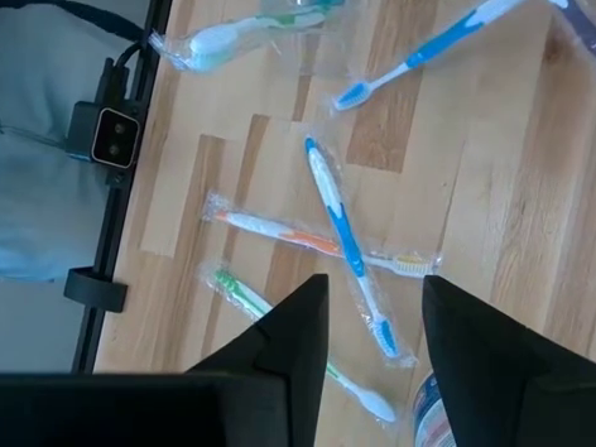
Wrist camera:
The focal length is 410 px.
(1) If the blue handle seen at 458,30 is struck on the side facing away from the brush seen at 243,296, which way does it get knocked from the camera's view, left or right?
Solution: left
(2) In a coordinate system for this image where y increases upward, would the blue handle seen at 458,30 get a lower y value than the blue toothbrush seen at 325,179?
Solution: no
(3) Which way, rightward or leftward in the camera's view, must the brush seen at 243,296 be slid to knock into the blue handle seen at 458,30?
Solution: rightward
